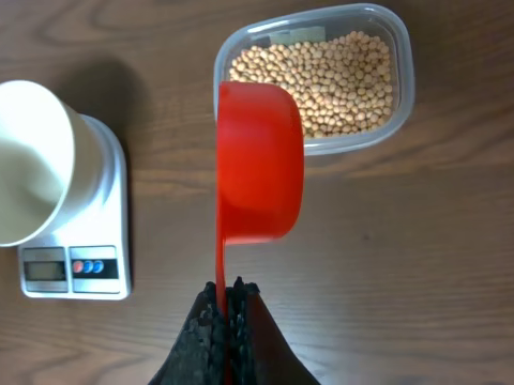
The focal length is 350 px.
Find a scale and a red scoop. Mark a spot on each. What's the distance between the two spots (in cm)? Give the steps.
Scale: pixel (73, 260), depth ≈ 40.6 cm
Red scoop: pixel (260, 159), depth ≈ 9.7 cm
Difference across the image ≈ 20.3 cm
Depth difference = 40.6 - 9.7 = 30.9 cm
Distance = √(difference across the image² + depth difference²) = √(20.3² + 30.9²) = 37.0 cm
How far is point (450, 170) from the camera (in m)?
0.31
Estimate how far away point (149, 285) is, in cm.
39.2
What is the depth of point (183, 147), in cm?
39.5
